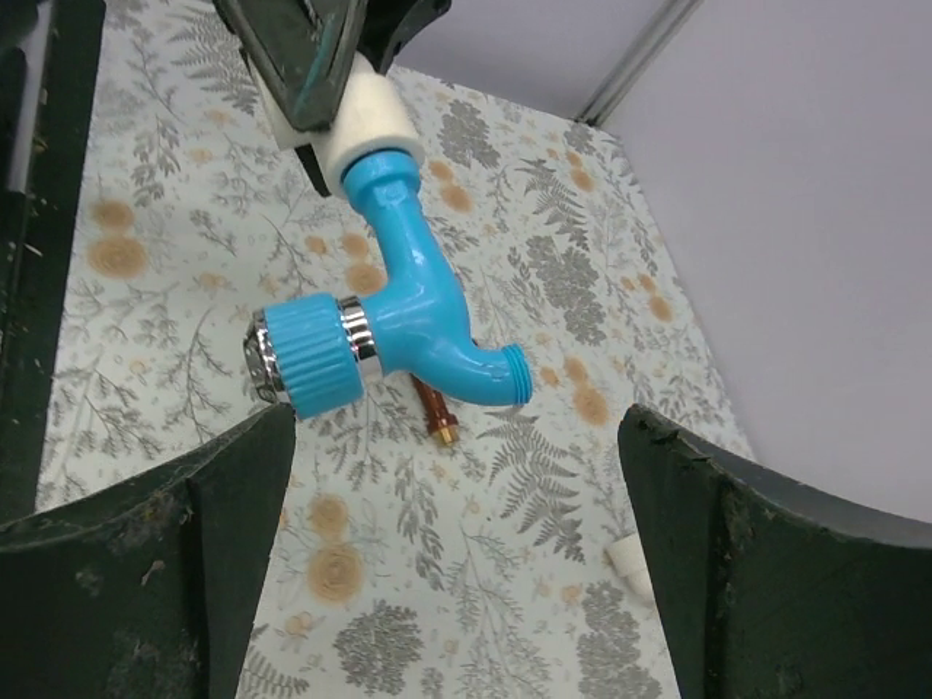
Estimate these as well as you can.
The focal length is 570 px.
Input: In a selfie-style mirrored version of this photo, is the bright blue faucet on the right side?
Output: yes
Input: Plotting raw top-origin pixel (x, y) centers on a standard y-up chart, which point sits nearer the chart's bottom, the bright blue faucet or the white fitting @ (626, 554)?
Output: the bright blue faucet
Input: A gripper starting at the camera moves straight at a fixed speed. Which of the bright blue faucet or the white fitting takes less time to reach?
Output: the bright blue faucet
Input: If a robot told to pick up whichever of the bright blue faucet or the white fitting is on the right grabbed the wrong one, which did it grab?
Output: the bright blue faucet
